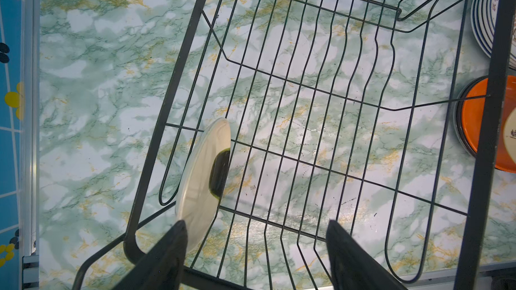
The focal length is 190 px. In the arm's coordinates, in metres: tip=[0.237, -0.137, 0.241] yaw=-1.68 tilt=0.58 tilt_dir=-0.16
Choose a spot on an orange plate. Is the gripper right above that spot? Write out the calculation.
Orange plate: pixel (473, 106)
Where the gripper would land: (248, 170)
Offset right in the picture ≈ 0.374 m
Offset up in the picture ≈ 0.097 m
Picture right, in the arm's axes = (cos(yaw), sin(yaw)) = (cos(-1.68), sin(-1.68)) = (-0.109, -0.994)
Picture up, in the arm's axes = (-sin(yaw), cos(yaw)) = (0.994, -0.109)
Move = offset right × picture right + offset up × picture up = 0.374 × (-0.109, -0.994) + 0.097 × (0.994, -0.109) = (0.056, -0.382) m
Target = tip + move = (0.237, -0.137) + (0.056, -0.382) = (0.293, -0.519) m
Length of the move = √(0.056² + (-0.382)²) = 0.386 m
Lined up (within 0.02 m)? 0.386 ≥ 0.02, so no
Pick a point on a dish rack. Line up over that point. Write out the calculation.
Dish rack: pixel (290, 64)
Where the gripper would land: (248, 170)
Offset right in the picture ≈ 0.072 m
Offset up in the picture ≈ 0.172 m
Picture right, in the arm's axes = (cos(yaw), sin(yaw)) = (cos(-1.68), sin(-1.68)) = (-0.109, -0.994)
Picture up, in the arm's axes = (-sin(yaw), cos(yaw)) = (0.994, -0.109)
Move = offset right × picture right + offset up × picture up = 0.072 × (-0.109, -0.994) + 0.172 × (0.994, -0.109) = (0.163, -0.090) m
Target = tip + move = (0.237, -0.137) + (0.163, -0.090) = (0.400, -0.227) m
Length of the move = √(0.163² + (-0.090)²) = 0.186 m
Lined up already (within 0.02 m)? 0.186 ≥ 0.02, so no
